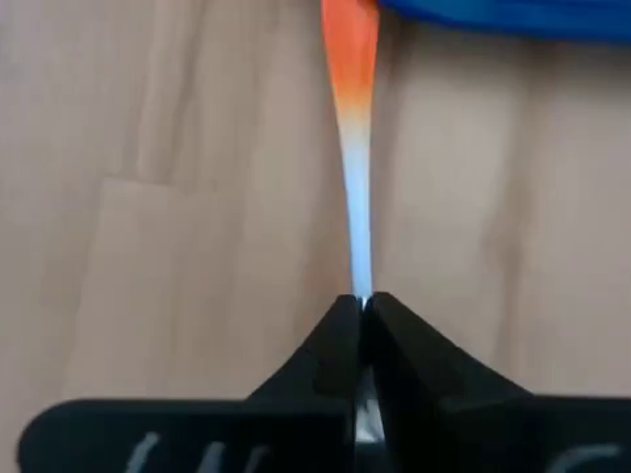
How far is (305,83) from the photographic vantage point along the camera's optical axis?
0.480 feet

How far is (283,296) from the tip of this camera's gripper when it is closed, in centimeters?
3.9

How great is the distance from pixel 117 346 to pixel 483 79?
6.09 inches

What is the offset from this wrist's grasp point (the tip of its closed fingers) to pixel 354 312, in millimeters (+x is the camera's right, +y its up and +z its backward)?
(-2, 3, 18)

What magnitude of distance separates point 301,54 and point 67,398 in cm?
14.0

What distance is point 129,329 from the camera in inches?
5.52

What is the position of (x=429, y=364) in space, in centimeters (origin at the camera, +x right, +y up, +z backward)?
(1.8, -2.0, -6.7)

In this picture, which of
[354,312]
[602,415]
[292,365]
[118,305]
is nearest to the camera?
[602,415]

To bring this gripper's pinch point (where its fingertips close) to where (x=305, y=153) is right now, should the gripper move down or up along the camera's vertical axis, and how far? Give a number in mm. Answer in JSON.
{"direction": "up", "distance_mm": 48}

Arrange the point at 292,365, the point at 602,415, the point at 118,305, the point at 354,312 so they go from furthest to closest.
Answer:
the point at 118,305, the point at 354,312, the point at 292,365, the point at 602,415

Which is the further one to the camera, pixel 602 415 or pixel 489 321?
pixel 489 321

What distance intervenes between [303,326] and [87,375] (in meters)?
0.073

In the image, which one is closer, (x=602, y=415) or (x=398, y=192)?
(x=602, y=415)

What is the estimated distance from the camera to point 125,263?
0.142 meters

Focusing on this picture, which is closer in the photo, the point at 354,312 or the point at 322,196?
the point at 354,312

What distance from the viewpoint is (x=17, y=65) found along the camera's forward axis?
145 millimetres

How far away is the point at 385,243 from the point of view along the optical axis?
14.3cm

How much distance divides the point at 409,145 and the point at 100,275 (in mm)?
114

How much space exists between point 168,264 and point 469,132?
0.113 metres

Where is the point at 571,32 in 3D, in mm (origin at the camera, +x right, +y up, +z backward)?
(84, 67, -137)

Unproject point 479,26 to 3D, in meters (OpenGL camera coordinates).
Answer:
(0.054, 0.069, -0.138)

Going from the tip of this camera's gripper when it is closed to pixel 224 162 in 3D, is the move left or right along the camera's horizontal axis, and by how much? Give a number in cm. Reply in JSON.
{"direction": "left", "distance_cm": 4.2}

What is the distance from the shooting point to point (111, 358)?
139 millimetres

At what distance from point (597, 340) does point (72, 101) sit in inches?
7.78

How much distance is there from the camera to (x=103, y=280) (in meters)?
0.141

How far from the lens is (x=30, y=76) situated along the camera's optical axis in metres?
0.145

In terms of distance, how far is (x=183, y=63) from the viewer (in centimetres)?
14.6
